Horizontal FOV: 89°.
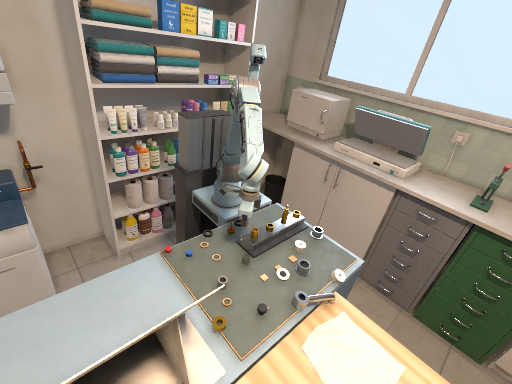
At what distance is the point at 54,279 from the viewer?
1728 millimetres

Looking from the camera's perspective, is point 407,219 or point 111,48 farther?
point 407,219

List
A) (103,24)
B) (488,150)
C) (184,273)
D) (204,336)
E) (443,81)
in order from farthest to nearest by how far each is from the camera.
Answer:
(443,81), (488,150), (103,24), (184,273), (204,336)

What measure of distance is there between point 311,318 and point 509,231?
4.296 ft

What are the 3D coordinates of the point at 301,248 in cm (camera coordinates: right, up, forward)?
(17.0, -21.1, 97.3)

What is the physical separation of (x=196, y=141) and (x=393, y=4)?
72.97 inches

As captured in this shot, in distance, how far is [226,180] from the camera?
1.23 meters

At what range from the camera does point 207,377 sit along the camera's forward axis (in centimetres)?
58.9

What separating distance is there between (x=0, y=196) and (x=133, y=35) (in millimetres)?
1189

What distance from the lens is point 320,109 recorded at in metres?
2.13

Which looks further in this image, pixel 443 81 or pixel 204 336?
pixel 443 81

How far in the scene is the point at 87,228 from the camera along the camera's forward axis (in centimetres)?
202.0

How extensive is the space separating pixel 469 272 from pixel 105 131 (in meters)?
2.34

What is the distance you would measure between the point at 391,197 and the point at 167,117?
1601mm

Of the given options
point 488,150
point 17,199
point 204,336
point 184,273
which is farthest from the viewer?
point 488,150

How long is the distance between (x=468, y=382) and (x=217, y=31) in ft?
8.71

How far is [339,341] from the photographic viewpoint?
2.316 feet

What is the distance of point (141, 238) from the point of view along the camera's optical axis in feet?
6.69

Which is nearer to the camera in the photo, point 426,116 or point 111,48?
point 111,48

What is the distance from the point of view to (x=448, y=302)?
5.488ft

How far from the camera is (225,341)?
2.187 feet

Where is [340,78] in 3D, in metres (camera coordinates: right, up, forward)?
(0.765, 1.028, 2.356)

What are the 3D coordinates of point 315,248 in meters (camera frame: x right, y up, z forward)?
(0.231, -0.219, 1.009)
